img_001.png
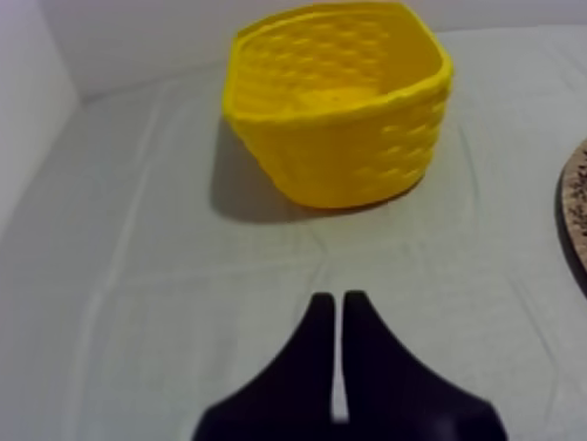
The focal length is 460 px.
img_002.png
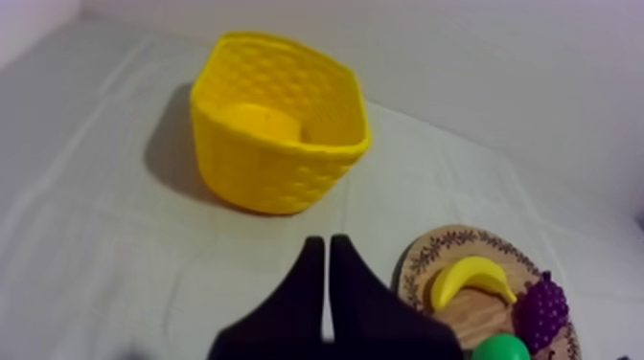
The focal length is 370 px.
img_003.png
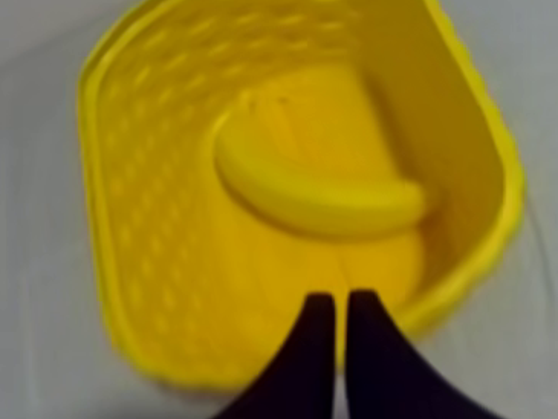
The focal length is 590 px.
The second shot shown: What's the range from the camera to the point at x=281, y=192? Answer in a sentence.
The point at x=281, y=192 sits about 38.8 centimetres away.
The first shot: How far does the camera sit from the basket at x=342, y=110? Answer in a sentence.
It's roughly 31.9 centimetres from the lens.
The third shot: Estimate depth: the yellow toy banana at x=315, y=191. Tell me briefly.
34.7 centimetres.
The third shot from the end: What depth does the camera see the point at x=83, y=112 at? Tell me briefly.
Close to 73.7 centimetres.
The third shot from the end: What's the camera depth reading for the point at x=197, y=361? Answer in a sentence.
It's 32.8 centimetres away.
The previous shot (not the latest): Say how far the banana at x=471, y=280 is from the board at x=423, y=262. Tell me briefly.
7.0 centimetres
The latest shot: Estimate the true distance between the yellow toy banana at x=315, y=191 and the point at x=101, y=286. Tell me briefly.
Around 14.1 centimetres, point to point.
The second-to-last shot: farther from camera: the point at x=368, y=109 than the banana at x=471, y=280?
Yep.
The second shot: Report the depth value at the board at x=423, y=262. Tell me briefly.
Close to 43.6 centimetres.
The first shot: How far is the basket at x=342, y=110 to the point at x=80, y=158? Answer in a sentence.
That's roughly 46.1 centimetres.
